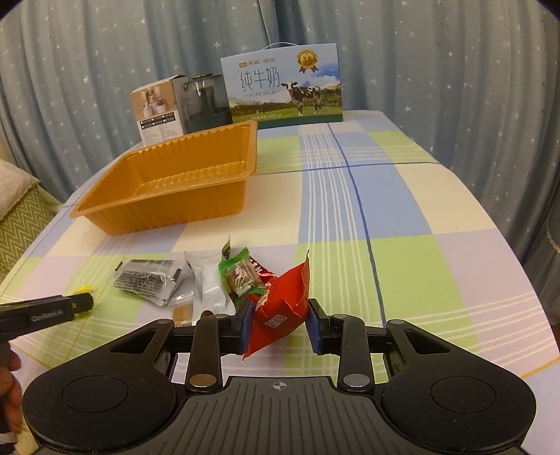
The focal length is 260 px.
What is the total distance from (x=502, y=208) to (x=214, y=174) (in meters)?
1.120

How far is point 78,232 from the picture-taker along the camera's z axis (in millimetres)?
363

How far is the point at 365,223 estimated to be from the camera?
27.6 cm

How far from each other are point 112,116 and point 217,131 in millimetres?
734

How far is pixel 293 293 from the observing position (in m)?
0.131

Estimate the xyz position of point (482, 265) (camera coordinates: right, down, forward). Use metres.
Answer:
(0.199, 0.023, 0.200)

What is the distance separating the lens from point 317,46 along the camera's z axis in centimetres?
46.6

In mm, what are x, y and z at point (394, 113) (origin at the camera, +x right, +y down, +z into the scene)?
(376, -420, 722)

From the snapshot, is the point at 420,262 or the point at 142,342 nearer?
the point at 142,342

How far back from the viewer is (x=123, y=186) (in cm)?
39.9

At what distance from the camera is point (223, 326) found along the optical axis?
0.095 m

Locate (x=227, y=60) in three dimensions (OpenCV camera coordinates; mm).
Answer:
(-122, -425, 497)

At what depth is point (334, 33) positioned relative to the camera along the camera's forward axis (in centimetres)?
57.7

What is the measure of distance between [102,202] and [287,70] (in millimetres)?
476

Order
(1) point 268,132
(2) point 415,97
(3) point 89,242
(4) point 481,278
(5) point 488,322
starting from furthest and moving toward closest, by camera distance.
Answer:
(2) point 415,97, (1) point 268,132, (3) point 89,242, (4) point 481,278, (5) point 488,322

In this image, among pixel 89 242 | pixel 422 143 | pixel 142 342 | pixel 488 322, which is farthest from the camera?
pixel 422 143

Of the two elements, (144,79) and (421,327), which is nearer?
(421,327)

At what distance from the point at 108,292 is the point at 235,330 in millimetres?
232

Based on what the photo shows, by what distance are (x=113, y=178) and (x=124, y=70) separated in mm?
644

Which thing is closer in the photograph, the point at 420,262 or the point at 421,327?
the point at 421,327

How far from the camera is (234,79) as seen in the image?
0.528 m

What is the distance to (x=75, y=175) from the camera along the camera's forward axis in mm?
962

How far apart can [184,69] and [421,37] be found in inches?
30.07
